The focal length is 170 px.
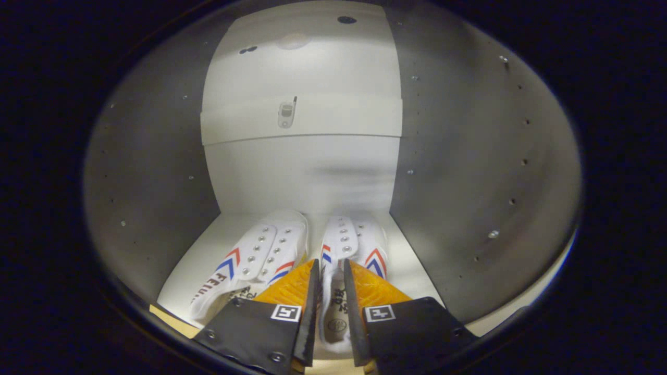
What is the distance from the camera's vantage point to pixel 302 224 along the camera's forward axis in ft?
0.788

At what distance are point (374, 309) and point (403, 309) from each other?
0.014m

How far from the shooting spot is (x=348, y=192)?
11.98 inches

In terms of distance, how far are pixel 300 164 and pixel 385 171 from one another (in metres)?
0.145

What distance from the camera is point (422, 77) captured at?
13.9 centimetres

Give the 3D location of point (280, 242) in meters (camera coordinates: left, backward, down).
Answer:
(0.070, -0.192, 0.067)

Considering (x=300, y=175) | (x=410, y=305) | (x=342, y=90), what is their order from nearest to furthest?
1. (x=410, y=305)
2. (x=342, y=90)
3. (x=300, y=175)

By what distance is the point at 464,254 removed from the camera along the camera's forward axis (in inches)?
4.15

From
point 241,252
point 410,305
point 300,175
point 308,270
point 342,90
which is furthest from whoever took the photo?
point 300,175

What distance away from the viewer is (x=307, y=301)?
7.8cm

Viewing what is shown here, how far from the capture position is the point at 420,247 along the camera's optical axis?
0.603ft

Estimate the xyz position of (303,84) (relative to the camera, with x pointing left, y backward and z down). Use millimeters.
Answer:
(54, -210, -196)

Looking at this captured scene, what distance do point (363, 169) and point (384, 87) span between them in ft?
0.547

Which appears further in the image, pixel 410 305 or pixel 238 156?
pixel 238 156

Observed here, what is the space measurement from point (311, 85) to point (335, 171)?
0.170 m

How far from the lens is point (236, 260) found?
0.512 ft

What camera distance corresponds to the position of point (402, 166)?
24.8 cm

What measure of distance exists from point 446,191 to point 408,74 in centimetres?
19.8

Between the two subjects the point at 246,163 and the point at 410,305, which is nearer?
the point at 410,305

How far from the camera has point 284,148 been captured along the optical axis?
0.259m

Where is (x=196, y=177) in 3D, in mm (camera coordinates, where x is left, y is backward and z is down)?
(254, -229, -34)

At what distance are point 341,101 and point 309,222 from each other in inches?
9.35

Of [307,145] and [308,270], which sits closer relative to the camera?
[308,270]
